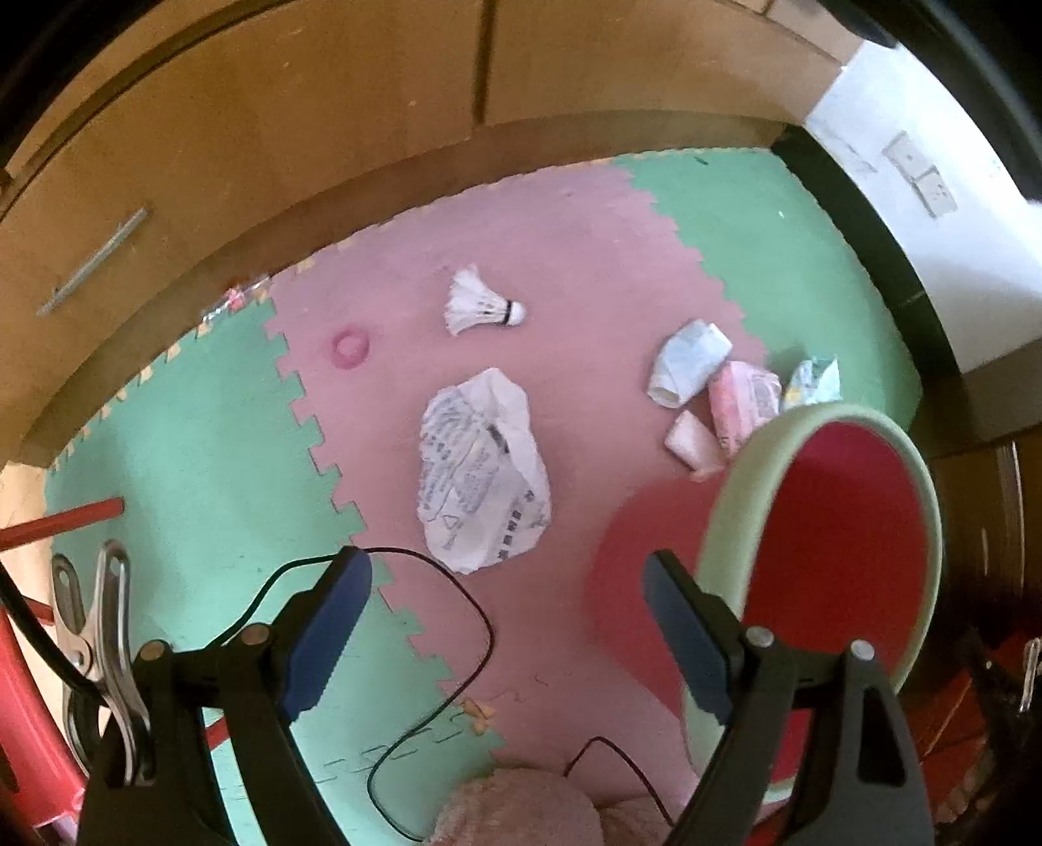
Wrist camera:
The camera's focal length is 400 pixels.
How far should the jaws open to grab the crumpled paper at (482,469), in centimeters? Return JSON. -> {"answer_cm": 10.7}
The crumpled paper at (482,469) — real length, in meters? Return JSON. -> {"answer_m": 0.161}
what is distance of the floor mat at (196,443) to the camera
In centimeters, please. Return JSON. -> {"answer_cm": 35.8}
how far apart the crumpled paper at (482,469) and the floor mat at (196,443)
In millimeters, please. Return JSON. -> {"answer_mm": 337}
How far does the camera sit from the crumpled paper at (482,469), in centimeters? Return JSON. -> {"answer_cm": 33.5}
